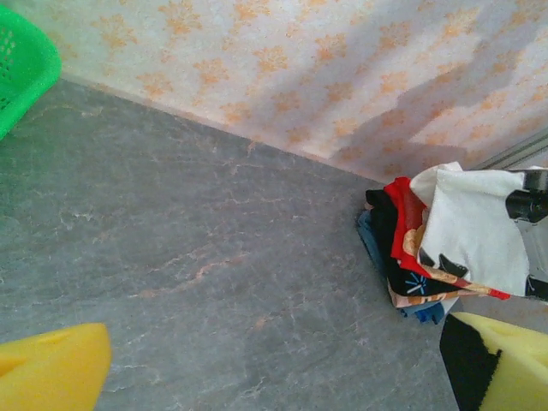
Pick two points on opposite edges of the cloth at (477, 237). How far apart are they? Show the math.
Actual span ≈ 18.1 cm
Endpoints: (470, 282), (488, 170)
Apparent span = √((488 − 470)² + (282 − 170)²) = 113 px
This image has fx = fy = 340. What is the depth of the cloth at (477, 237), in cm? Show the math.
Depth = focal length × actual span / apparent span = 340 × 18.1 / 113 = 54.5 cm
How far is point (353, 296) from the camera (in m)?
0.611
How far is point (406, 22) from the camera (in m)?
0.485
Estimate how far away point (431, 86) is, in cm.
59.9
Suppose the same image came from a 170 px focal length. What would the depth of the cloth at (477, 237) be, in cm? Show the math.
Depth = focal length × actual span / apparent span = 170 × 18.1 / 113 = 27.2 cm
